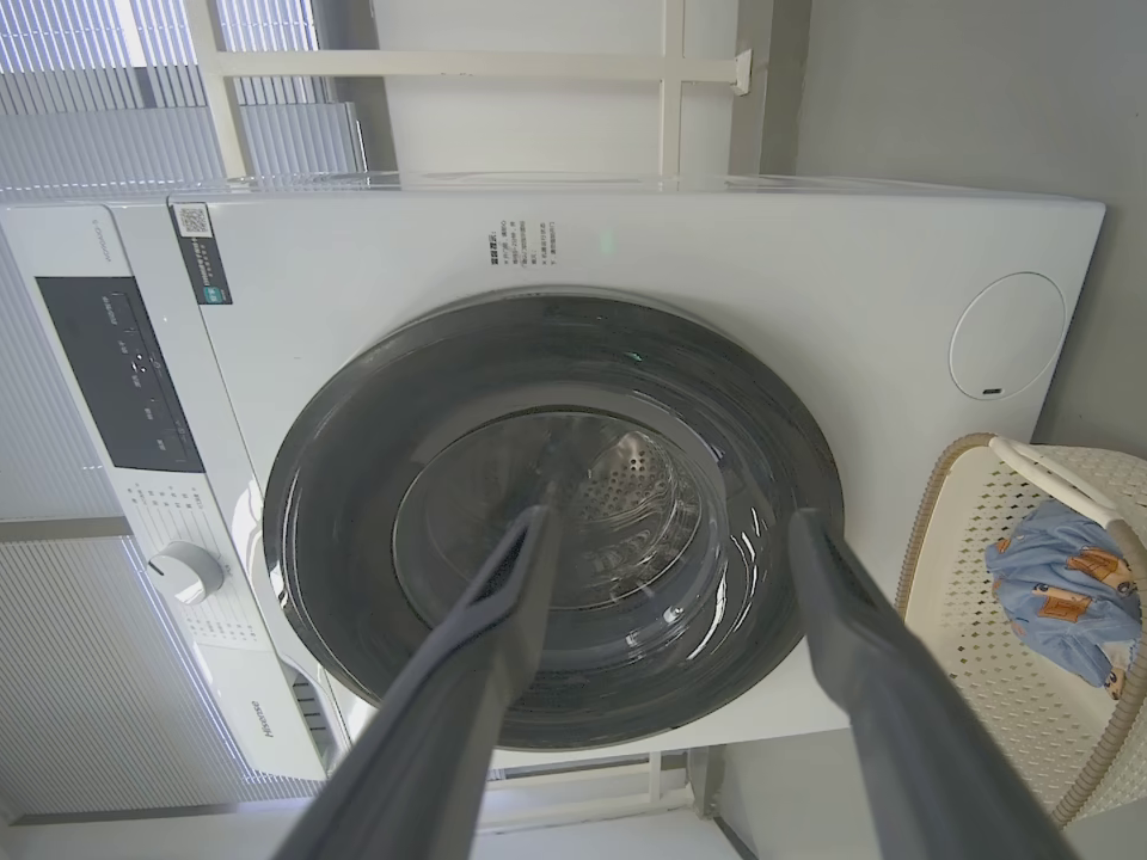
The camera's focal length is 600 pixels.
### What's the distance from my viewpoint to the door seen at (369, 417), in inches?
~15.9 inches

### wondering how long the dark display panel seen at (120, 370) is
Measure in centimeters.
~14.5 centimeters

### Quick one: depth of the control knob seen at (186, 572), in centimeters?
~46.9 centimeters

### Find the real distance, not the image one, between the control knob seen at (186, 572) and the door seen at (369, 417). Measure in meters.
~0.231 meters

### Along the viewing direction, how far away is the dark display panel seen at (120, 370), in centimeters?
~40.5 centimeters

